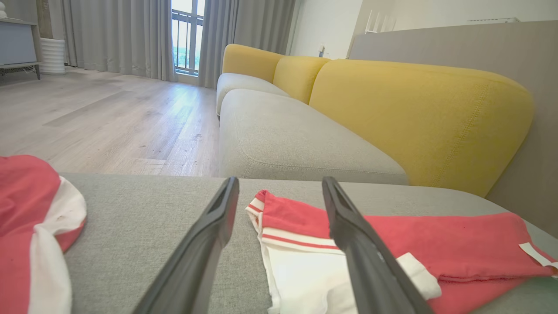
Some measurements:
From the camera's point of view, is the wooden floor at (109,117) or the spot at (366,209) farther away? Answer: The wooden floor at (109,117)
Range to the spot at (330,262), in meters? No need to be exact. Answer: 0.19 meters
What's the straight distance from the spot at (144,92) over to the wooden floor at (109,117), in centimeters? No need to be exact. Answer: 99 centimeters
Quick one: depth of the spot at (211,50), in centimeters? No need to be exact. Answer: 306 centimeters
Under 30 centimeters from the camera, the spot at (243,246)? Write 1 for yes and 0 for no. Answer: 1
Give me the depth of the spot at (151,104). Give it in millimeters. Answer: 1881 millimeters
